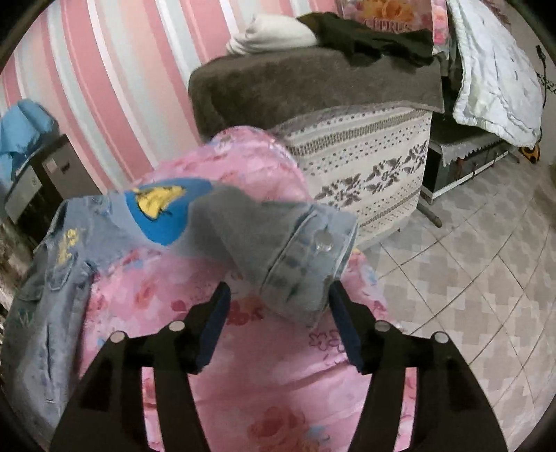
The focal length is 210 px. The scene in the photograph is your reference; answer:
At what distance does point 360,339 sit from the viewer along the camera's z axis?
66 mm

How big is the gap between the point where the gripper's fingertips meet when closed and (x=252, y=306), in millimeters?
30

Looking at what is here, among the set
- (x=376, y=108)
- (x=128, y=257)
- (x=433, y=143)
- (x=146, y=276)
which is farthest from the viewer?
(x=433, y=143)

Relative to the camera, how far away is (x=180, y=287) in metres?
0.167

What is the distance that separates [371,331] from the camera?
0.229 ft

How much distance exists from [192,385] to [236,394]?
33 mm

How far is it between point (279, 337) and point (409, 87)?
2.247 ft

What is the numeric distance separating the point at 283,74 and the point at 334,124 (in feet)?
0.595

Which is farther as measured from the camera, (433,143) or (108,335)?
(433,143)

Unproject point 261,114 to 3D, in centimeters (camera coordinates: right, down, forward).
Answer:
(-3.3, -23.6, 39.6)

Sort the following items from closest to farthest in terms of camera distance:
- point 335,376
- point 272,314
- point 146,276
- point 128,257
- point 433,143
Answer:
point 335,376 < point 272,314 < point 146,276 < point 128,257 < point 433,143

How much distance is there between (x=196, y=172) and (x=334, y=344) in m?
0.316

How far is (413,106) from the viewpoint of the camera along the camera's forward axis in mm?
483

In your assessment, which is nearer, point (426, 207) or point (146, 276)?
point (146, 276)

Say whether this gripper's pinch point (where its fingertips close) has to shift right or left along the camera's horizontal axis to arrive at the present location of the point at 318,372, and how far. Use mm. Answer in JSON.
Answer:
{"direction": "right", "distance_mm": 22}

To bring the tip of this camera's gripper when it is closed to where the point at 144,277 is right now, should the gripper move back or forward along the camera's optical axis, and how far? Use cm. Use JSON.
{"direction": "forward", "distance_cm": 5.5}

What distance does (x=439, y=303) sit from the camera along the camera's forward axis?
0.683m

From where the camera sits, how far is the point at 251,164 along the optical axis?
0.301m

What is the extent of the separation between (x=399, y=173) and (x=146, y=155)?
1051mm

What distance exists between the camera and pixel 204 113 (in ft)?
1.361

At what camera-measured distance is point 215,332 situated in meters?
0.086

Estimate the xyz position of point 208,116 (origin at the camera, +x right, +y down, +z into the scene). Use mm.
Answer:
(-154, -250, 413)

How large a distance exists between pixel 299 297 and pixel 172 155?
3.121ft

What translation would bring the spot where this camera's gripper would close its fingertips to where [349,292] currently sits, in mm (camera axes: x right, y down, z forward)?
(48, 8, 7)

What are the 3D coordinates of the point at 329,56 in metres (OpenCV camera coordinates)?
(0.117, -0.386, 0.353)

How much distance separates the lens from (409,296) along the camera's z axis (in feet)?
2.485

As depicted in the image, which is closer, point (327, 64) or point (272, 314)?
point (272, 314)
